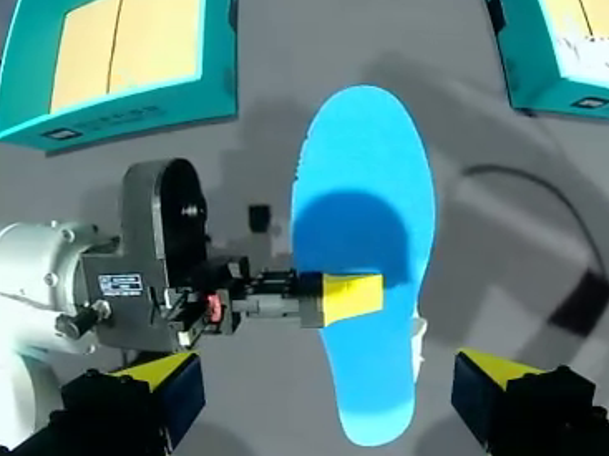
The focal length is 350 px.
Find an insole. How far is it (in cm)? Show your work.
Location: (362, 196)
Edges: (296, 266), (425, 266)
Span in the image = 425 - 296 = 129 px
Actual span ≈ 7.8 cm
Distance = focal length * actual span / span in the image = 350 * 7.8 / 129 = 21.2 cm
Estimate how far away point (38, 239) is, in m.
0.172
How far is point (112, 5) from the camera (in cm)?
44.0
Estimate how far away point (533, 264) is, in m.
0.457
